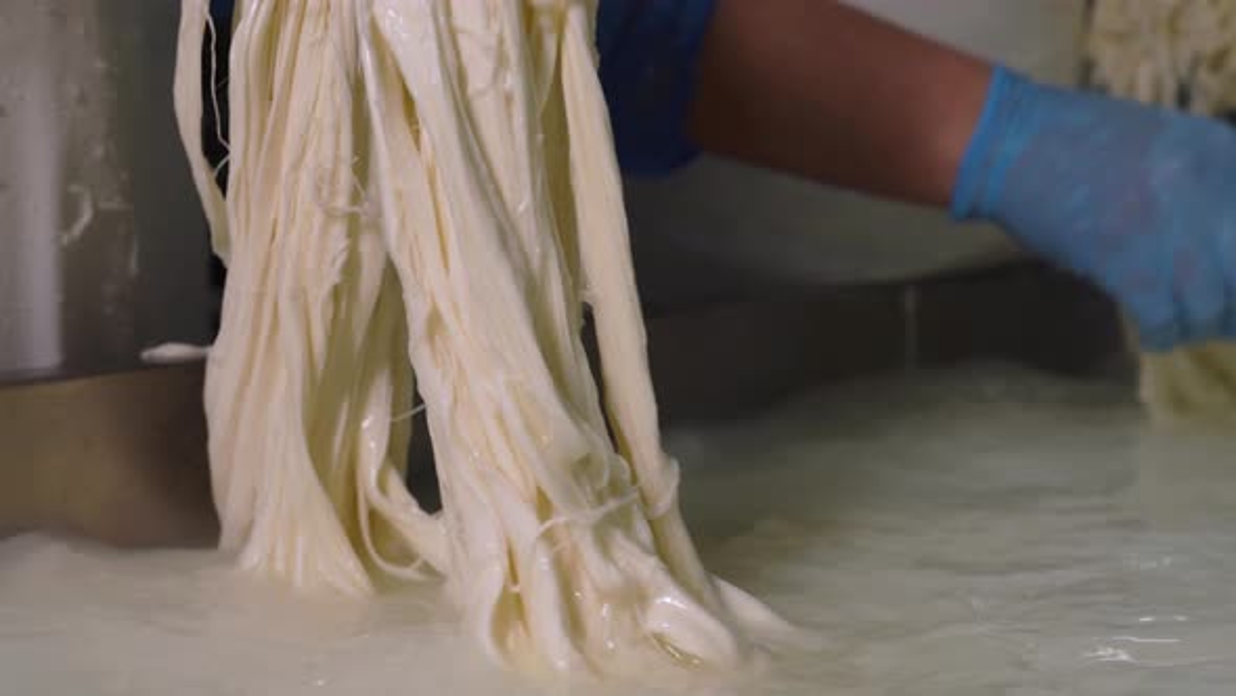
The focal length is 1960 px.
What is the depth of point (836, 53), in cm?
89.1
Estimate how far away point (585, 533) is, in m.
0.610
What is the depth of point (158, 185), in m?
0.721
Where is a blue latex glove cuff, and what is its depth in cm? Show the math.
Pixel: (989, 147)
Opposite edges: (966, 219), (1012, 74)
Apparent span = √((1012 - 966)² + (219 - 74)²) = 152 px
True span ≈ 7.0 cm
Depth = focal length · true span / apparent span = 1960 · 7.0 / 152 = 90.3 cm
